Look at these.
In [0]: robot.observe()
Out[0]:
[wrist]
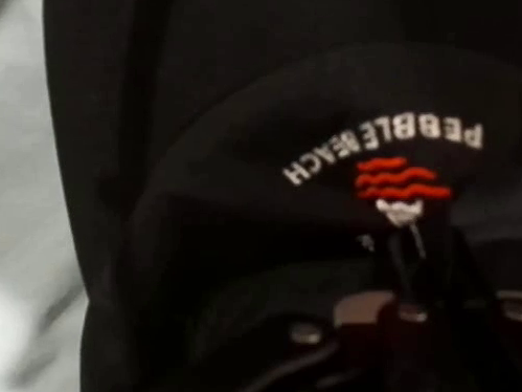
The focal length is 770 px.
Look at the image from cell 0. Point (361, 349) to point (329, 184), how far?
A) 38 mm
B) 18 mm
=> A
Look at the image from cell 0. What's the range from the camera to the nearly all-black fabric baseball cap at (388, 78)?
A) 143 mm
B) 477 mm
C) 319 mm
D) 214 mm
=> A
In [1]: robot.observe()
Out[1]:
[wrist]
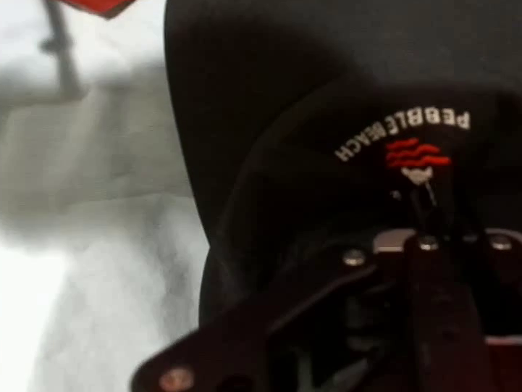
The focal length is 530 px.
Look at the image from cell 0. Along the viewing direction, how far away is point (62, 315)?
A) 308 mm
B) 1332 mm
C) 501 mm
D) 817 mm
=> A
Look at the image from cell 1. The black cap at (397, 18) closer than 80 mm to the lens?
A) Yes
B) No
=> B
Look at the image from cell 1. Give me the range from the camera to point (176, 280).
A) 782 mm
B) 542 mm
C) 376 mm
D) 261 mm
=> D
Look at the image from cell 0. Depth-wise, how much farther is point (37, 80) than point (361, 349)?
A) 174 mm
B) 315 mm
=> A
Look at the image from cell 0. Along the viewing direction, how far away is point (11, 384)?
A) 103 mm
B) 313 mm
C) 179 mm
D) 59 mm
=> B
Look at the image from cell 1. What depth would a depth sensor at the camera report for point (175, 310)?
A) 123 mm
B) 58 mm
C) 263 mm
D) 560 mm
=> C
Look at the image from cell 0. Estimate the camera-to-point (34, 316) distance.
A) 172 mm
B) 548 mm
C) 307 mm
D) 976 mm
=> C
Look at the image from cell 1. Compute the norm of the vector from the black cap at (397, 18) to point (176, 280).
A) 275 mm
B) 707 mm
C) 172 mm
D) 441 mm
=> C
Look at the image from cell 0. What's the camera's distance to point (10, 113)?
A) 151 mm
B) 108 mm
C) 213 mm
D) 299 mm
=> D
